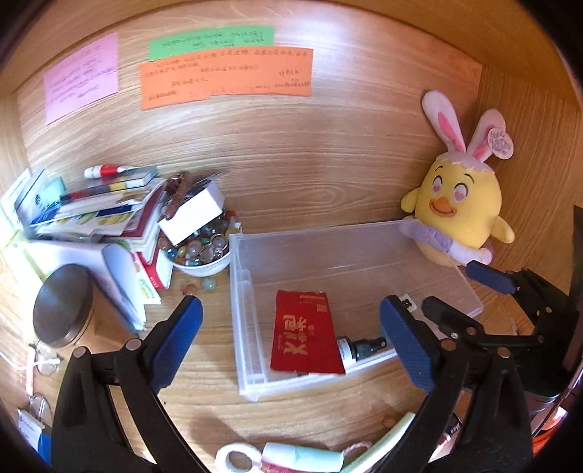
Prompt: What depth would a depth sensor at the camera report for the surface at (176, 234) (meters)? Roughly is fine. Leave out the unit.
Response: 0.23

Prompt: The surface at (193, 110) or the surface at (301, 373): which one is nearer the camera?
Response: surface at (301, 373)

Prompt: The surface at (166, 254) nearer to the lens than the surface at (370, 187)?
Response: yes

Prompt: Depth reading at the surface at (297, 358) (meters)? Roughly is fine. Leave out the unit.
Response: 0.15

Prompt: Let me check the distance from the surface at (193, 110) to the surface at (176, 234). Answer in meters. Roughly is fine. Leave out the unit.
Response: 0.15

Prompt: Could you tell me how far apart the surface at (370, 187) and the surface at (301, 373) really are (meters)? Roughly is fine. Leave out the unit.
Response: 0.30

